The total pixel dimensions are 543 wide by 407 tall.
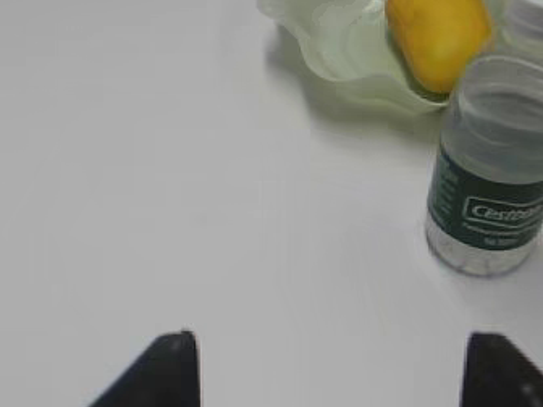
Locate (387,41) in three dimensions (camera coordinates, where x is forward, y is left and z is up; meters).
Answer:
(0.557, -0.082, 0.115)

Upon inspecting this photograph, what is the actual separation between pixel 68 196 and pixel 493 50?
9.92 inches

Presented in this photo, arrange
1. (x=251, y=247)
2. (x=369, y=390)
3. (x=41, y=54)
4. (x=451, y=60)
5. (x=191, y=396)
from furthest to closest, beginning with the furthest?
(x=41, y=54) > (x=451, y=60) > (x=251, y=247) > (x=369, y=390) > (x=191, y=396)

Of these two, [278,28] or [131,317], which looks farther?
[278,28]

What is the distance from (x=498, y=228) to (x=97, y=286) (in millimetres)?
208

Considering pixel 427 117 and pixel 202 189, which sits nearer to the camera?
pixel 202 189

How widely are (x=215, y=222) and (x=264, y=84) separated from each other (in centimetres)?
12.2

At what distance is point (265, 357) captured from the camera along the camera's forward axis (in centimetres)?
39.4

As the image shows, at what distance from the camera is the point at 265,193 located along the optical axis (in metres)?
0.465

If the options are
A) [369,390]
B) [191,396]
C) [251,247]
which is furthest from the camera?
[251,247]

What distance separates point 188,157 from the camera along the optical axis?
48.3cm

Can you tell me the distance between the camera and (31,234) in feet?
1.452

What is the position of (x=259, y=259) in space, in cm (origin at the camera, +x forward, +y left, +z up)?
(43.4, 0.7, -3.0)

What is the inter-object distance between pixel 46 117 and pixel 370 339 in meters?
0.249

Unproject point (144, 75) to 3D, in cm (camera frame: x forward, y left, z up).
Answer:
(53.3, 8.4, 8.6)

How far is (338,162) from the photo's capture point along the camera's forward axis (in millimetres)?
482

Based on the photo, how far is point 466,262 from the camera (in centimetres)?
42.0

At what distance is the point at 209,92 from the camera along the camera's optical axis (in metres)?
0.522

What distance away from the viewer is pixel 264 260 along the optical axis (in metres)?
0.433

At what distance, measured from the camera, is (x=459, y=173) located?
0.378 m

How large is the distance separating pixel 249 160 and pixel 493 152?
0.551 ft

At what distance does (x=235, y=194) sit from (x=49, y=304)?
0.118m
